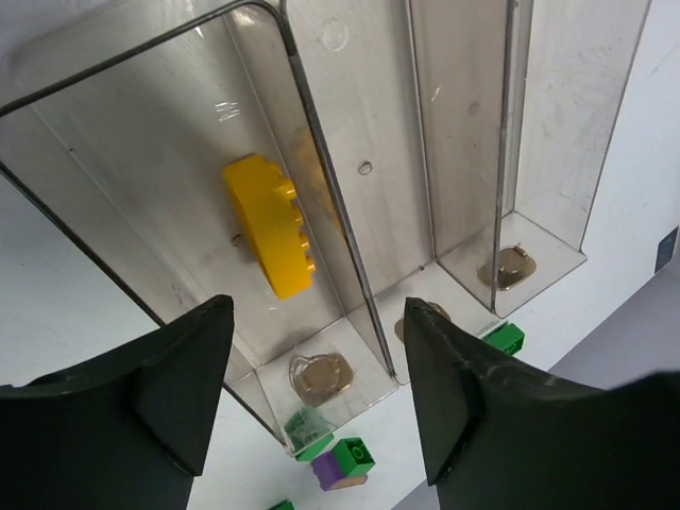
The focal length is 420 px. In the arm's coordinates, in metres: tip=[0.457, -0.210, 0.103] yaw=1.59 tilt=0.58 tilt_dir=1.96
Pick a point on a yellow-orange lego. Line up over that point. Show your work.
Yellow-orange lego: at (260, 191)
Going straight down, the gripper lands at: (258, 232)
Gap right in the image: about 0.004 m
Gap up in the image: about 0.018 m
Image right, in the arm's axes = (cos(yaw), sin(yaw)) = (cos(1.59), sin(1.59)) = (-0.019, 1.000)
Image up, in the arm's axes = (-sin(yaw), cos(yaw)) = (-1.000, -0.019)
Move = gap right * image right + gap up * image up = 0.004 * (-0.019, 1.000) + 0.018 * (-1.000, -0.019) = (-0.018, 0.004) m
Target = tip + move = (0.457, -0.210) + (-0.018, 0.004) = (0.439, -0.206) m
Length of the move = sqrt((-0.018)^2 + 0.004^2) = 0.018 m
Lined up before the move (within 0.02 m)? 0.018 < 0.02, so yes
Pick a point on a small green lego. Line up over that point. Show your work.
Small green lego: at (506, 339)
Going straight down, the gripper lands at: (258, 232)
Gap right in the image: about 0.259 m
Gap up in the image: about -0.241 m
Image right, in the arm's axes = (cos(yaw), sin(yaw)) = (cos(1.59), sin(1.59)) = (-0.019, 1.000)
Image up, in the arm's axes = (-sin(yaw), cos(yaw)) = (-1.000, -0.019)
Move = gap right * image right + gap up * image up = 0.259 * (-0.019, 1.000) + (-0.241) * (-1.000, -0.019) = (0.236, 0.264) m
Target = tip + move = (0.457, -0.210) + (0.236, 0.264) = (0.693, 0.054) m
Length of the move = sqrt(0.236^2 + 0.264^2) = 0.354 m
Lined up before the move (within 0.02 m)? 0.354 >= 0.02, so no
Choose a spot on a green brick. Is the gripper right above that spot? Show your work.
Green brick: at (351, 452)
Going straight down, the gripper lands at: (258, 232)
Gap right in the image: about 0.072 m
Gap up in the image: about -0.315 m
Image right, in the arm's axes = (cos(yaw), sin(yaw)) = (cos(1.59), sin(1.59)) = (-0.019, 1.000)
Image up, in the arm's axes = (-sin(yaw), cos(yaw)) = (-1.000, -0.019)
Move = gap right * image right + gap up * image up = 0.072 * (-0.019, 1.000) + (-0.315) * (-1.000, -0.019) = (0.314, 0.078) m
Target = tip + move = (0.457, -0.210) + (0.314, 0.078) = (0.771, -0.132) m
Length of the move = sqrt(0.314^2 + 0.078^2) = 0.324 m
Lined up (within 0.02 m)? 0.324 >= 0.02, so no
